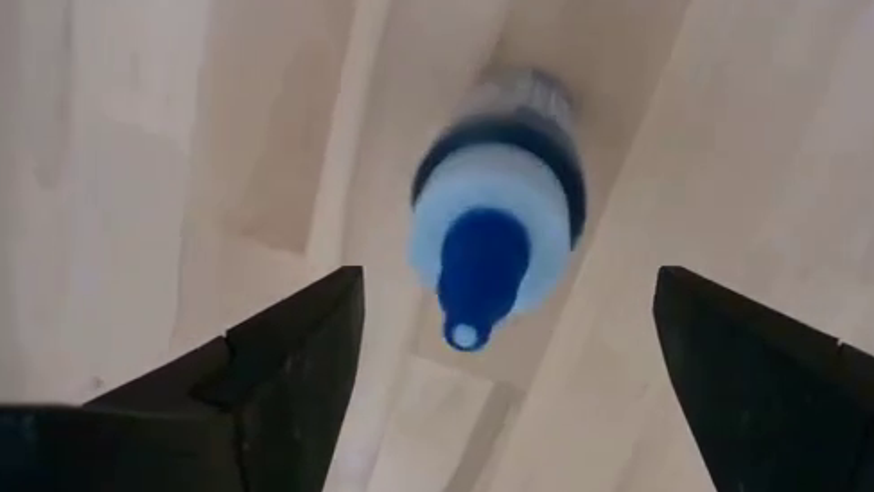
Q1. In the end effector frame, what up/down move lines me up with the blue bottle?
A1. up: 0.8 inches

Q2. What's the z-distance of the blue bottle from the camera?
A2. around 3.6 inches

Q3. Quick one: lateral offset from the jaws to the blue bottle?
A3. left: 0.2 inches

